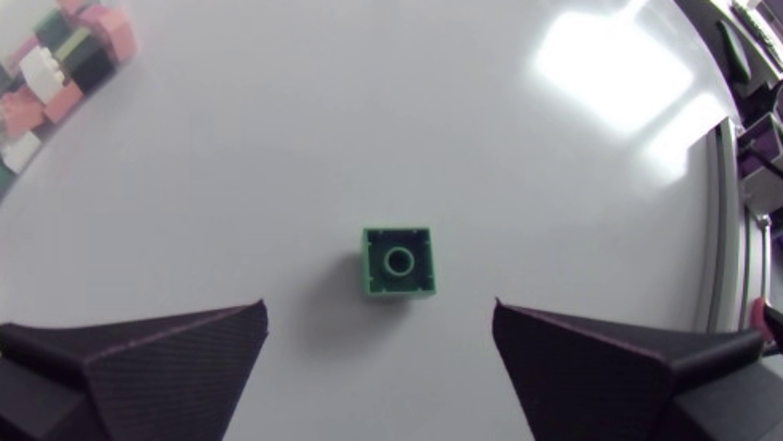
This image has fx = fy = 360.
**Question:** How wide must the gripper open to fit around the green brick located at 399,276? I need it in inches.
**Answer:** 1.3

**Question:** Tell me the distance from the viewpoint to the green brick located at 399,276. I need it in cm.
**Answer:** 16.3

